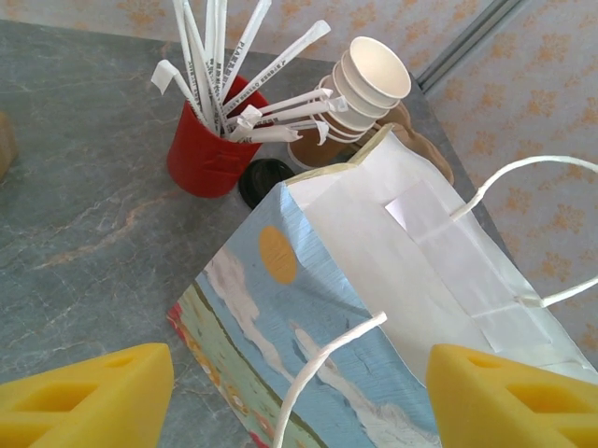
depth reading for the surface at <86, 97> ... 43.8cm
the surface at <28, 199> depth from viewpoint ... 36.2cm
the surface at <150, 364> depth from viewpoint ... 8.1cm
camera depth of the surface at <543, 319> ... 22.7cm
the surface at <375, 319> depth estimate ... 15.0cm
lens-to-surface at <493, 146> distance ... 76.5cm
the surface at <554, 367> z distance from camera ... 22.3cm
